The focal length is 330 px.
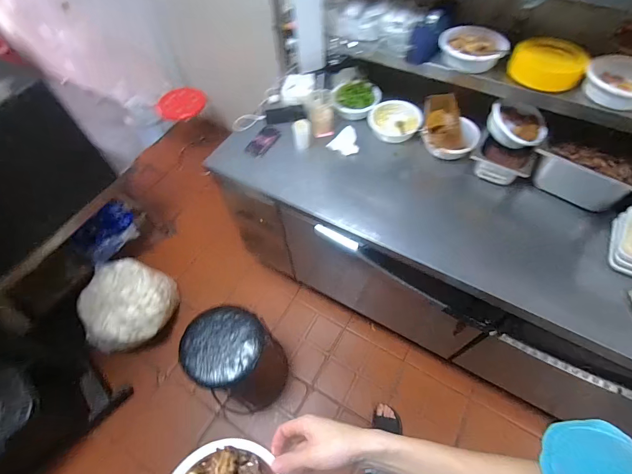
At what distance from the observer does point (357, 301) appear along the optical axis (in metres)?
1.615

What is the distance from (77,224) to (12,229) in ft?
0.791

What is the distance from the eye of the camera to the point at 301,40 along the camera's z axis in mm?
1030

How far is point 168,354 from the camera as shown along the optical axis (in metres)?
1.511

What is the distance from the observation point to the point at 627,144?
895mm

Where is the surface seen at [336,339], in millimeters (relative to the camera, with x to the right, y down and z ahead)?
(96, 489, 1580)

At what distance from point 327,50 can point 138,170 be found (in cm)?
160.5

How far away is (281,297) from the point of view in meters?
1.655

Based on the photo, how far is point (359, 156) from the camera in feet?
3.917

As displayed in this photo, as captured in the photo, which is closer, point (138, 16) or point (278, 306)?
point (278, 306)

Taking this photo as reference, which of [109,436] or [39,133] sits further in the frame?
[109,436]

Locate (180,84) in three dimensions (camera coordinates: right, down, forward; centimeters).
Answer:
(-93.5, -105.9, 230.1)

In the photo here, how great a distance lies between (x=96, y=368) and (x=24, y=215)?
2.311 feet

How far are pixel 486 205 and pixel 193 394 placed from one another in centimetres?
138.7

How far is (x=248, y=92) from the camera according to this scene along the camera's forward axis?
2.107m

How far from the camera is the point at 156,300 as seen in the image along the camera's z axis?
1.489m

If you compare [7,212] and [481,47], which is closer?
[481,47]

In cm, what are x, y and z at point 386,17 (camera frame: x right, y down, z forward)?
(20.7, -64.4, 97.4)

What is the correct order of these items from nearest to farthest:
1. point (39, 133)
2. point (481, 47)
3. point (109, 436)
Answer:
point (481, 47), point (39, 133), point (109, 436)

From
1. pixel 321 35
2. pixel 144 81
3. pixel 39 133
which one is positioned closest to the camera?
pixel 321 35

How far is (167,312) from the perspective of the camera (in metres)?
1.522

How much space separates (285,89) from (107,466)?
1.624 meters

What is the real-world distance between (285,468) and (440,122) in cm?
96.2
